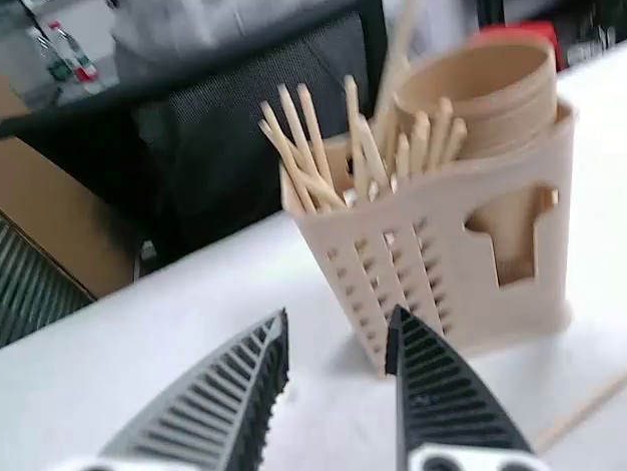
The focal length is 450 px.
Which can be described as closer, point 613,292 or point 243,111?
point 613,292

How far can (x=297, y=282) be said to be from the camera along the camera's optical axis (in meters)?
0.376

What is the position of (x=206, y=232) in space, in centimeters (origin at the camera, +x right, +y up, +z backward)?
(-15.2, 0.4, -64.5)

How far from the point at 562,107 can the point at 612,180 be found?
0.647 ft

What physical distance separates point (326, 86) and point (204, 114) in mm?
142

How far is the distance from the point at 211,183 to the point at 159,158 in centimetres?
7.1

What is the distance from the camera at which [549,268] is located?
243mm

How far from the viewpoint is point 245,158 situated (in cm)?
56.9

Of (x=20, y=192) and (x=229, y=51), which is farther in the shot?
(x=20, y=192)

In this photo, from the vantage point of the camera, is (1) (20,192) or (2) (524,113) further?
(1) (20,192)

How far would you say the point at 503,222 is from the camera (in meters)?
0.224

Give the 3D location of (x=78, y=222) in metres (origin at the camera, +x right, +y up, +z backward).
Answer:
(-0.514, 0.027, -0.990)

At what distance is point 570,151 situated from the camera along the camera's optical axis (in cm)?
19.7

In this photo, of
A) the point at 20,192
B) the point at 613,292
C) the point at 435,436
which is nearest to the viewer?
the point at 435,436

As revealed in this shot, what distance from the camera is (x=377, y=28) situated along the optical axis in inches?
19.13

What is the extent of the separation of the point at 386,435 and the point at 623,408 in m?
0.126

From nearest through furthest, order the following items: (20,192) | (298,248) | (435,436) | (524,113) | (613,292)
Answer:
(435,436) < (524,113) < (613,292) < (298,248) < (20,192)

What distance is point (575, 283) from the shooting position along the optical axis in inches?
11.75

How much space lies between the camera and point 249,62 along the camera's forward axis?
18.57 inches

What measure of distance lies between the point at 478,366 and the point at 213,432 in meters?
0.237

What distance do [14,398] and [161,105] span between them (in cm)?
31.3

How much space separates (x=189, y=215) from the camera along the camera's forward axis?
618 mm

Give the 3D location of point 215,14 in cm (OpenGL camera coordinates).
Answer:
(-11.4, 25.7, -52.8)
